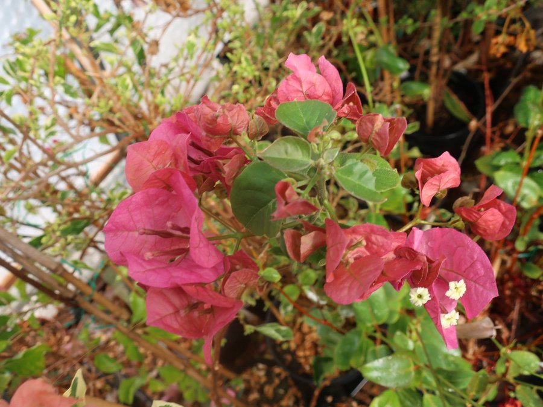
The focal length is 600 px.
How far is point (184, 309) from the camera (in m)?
0.209
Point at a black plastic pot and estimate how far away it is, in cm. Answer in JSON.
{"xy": [308, 381], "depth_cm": 43.5}
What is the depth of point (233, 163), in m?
0.209
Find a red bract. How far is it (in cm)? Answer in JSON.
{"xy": [163, 237], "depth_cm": 20.9}
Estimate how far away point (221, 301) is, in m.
0.211
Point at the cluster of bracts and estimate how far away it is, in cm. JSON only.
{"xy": [352, 253], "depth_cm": 20.6}
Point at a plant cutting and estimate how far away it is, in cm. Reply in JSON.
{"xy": [303, 232], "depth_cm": 21.4}
